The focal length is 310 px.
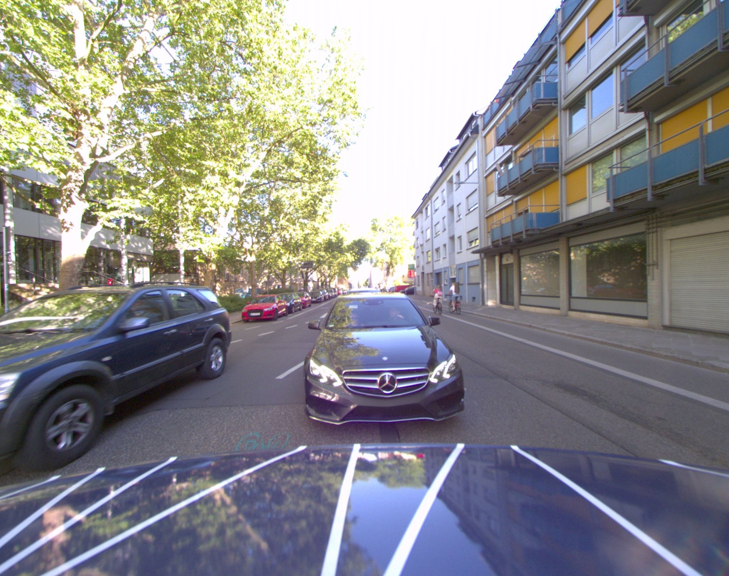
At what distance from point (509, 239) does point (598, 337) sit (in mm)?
7120

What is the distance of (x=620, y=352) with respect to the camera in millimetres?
7537

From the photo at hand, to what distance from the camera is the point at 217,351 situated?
5.53 metres

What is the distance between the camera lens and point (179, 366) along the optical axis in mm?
4407

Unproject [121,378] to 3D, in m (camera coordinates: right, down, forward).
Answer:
(-2.79, 1.04, 3.43)

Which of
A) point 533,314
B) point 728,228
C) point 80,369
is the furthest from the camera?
point 533,314

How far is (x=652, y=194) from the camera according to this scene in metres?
7.74

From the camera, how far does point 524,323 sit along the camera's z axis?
507 inches

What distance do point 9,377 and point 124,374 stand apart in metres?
0.96

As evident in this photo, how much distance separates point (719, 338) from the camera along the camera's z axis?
25.1 ft

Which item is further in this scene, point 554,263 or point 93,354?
point 554,263

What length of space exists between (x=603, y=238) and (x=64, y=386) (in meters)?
14.4

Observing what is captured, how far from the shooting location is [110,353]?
3.37 metres

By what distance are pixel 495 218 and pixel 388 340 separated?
1840cm

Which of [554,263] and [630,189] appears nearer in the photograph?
[630,189]

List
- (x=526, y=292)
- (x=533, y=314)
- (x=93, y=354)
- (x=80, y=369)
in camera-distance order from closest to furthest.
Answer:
(x=80, y=369), (x=93, y=354), (x=533, y=314), (x=526, y=292)

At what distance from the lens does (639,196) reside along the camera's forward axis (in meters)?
8.15

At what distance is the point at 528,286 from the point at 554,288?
4.60 ft

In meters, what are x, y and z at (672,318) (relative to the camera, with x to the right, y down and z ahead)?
(8.65, 0.87, 8.81)

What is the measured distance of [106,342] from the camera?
3361mm

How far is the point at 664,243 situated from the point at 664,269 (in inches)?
29.3

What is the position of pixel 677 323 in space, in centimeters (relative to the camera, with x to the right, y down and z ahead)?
(866, 98, 870)

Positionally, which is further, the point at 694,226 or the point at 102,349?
the point at 694,226
